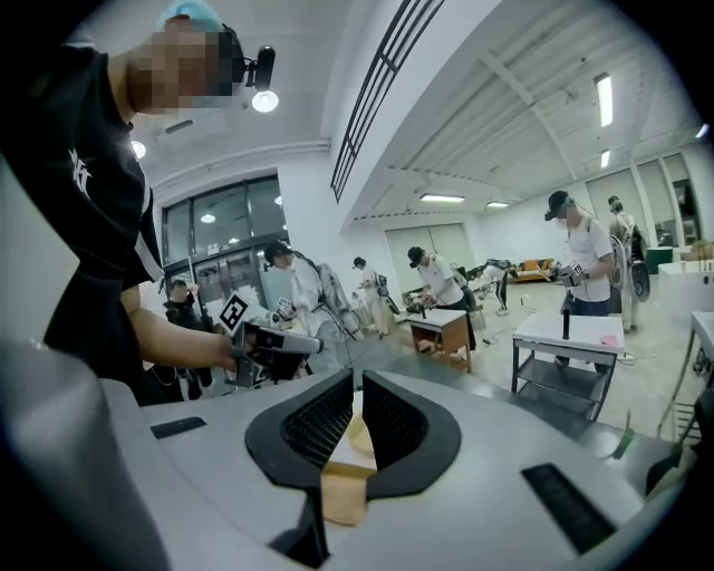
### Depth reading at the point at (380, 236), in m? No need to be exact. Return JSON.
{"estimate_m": 4.3}

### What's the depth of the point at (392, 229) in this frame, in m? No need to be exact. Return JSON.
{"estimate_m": 4.4}

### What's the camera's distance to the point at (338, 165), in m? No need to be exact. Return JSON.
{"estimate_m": 3.1}

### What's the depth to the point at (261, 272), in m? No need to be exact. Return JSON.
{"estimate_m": 3.6}

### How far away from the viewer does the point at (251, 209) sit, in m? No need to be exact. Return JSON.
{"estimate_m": 3.6}

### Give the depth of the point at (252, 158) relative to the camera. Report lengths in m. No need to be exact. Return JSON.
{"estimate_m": 3.1}

